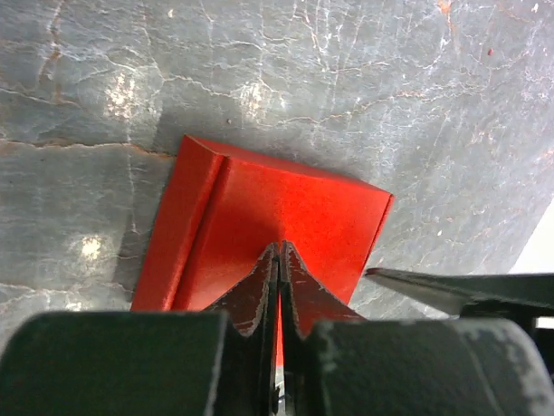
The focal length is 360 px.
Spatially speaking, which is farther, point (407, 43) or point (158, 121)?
point (407, 43)

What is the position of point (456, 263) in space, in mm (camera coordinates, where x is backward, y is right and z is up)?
(-433, 222, -68)

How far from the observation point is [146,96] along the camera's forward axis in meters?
0.121

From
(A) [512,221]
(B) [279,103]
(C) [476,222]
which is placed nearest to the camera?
(B) [279,103]

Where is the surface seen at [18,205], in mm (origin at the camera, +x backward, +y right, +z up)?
(-111, -81, 1)

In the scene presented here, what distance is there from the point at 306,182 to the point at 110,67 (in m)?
0.082

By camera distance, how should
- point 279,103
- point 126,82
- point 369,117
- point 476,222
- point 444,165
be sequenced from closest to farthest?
point 126,82 → point 279,103 → point 369,117 → point 444,165 → point 476,222

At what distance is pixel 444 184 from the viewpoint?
0.307 m

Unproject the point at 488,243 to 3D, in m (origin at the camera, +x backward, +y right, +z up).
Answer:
(-0.488, 0.296, -0.049)

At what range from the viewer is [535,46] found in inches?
12.00

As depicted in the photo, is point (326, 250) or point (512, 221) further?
point (512, 221)

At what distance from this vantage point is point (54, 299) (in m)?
0.132

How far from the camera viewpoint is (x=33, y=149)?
10.7 centimetres

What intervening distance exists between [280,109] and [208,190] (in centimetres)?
5.8

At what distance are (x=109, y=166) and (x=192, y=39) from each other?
0.172ft

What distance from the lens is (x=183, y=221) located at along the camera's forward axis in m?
0.127

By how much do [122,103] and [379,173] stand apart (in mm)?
167

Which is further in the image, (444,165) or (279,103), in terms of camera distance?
(444,165)

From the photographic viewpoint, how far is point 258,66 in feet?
0.468

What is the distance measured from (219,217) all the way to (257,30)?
73 mm

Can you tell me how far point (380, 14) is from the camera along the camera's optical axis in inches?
6.75

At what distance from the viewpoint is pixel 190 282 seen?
13.0 cm

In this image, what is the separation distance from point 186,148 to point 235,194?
0.087ft
